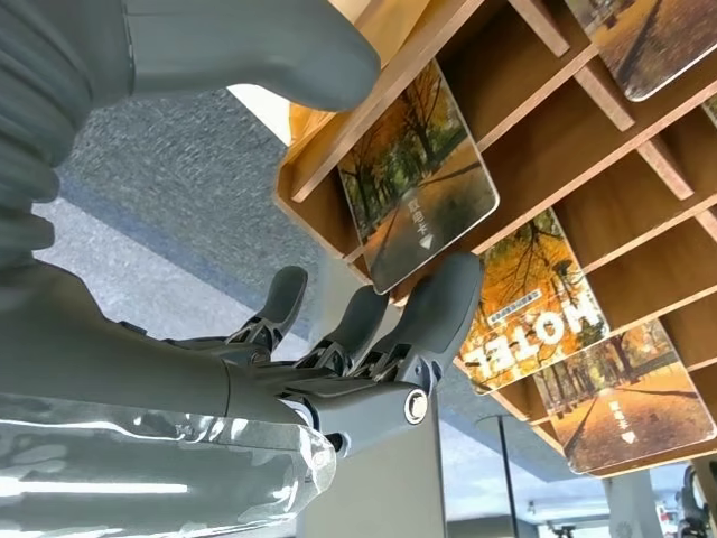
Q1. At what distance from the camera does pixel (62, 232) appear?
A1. Depth: 156.8 centimetres.

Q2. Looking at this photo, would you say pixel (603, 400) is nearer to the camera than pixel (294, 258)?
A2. Yes.

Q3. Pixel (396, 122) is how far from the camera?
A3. Maybe 16.9 centimetres.

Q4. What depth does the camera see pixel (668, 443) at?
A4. Its depth is about 15.6 centimetres.

